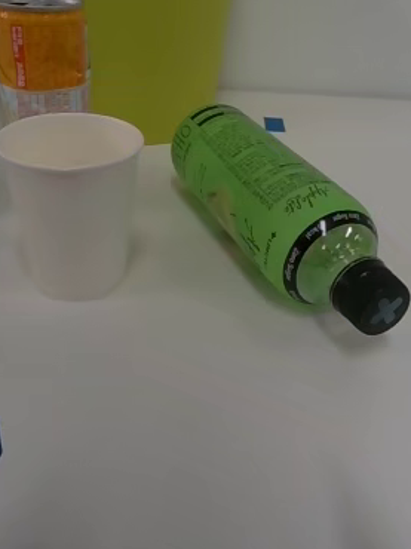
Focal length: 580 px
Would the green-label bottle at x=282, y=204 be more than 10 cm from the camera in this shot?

Yes.

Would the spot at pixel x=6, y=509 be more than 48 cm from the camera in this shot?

No.

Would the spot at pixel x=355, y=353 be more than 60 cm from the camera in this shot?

No.

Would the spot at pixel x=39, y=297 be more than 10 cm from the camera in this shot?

Yes.

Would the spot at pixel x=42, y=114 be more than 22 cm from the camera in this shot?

Yes.

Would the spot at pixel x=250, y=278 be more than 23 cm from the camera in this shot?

Yes.

